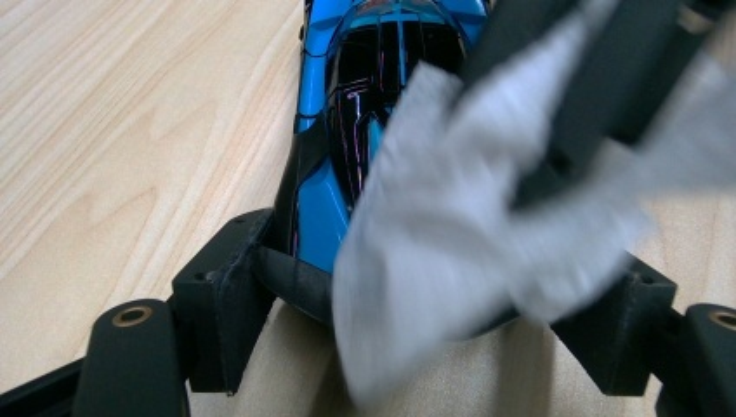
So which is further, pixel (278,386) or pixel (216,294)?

pixel (278,386)

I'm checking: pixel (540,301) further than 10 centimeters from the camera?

no

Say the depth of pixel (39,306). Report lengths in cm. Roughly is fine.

about 11 centimeters

